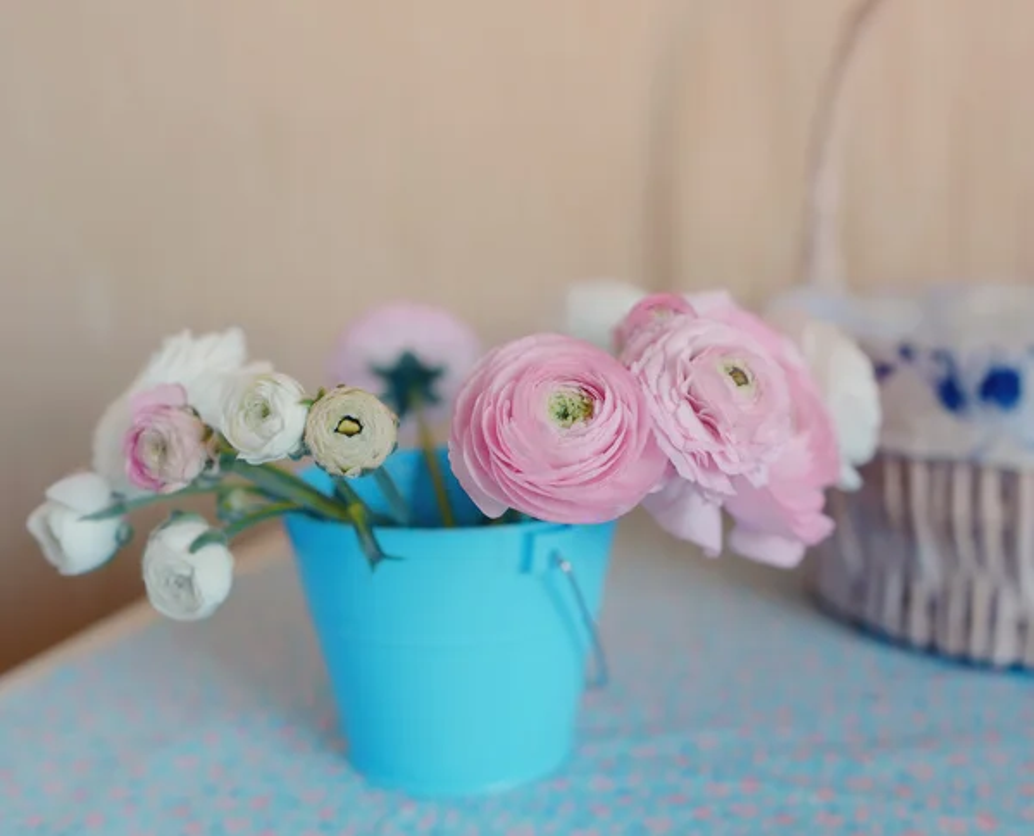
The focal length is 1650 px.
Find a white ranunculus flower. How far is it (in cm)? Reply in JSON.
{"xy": [840, 386], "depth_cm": 56.6}
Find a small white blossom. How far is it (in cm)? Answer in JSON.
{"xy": [178, 369], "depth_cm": 52.9}
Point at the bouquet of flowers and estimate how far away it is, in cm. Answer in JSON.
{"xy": [504, 438], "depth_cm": 46.3}
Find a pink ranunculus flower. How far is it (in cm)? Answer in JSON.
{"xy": [790, 473], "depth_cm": 51.2}
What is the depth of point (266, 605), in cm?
73.3
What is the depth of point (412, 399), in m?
0.630
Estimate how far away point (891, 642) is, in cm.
67.1
